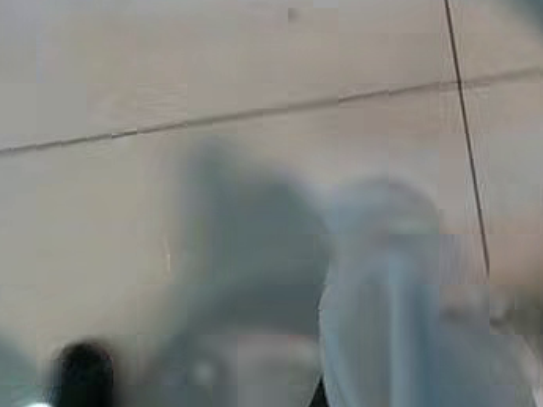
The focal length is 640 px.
The distance between the camera and point 378,373 comes out to 2.9 inches.
The distance between the camera and point 73,110 comes out to 25.8 inches.
The distance between the camera and point 55,278 comes out to 25.5 inches.
The distance between the camera and point 444,71 comes out to 25.1 inches.
